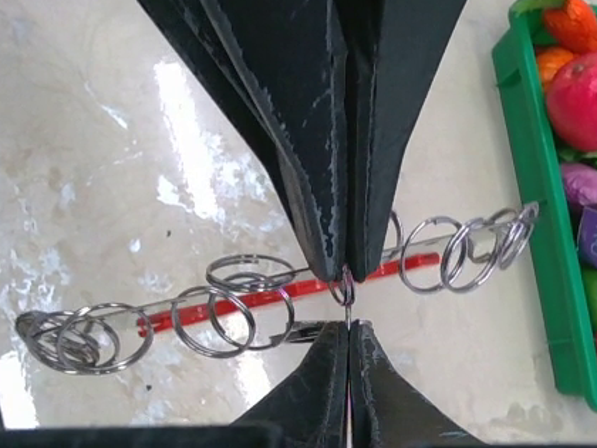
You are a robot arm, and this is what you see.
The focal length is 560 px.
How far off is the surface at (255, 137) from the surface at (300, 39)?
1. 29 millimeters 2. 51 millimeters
2
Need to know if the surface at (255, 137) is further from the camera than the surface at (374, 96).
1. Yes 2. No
1
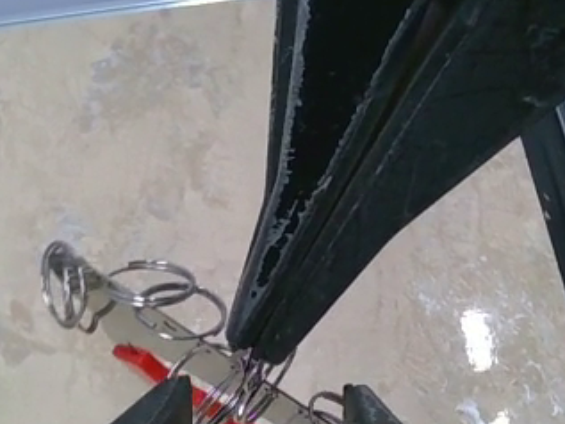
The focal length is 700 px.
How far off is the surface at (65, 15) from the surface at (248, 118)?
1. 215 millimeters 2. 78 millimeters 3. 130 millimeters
1
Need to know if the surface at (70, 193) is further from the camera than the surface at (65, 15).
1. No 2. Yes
1
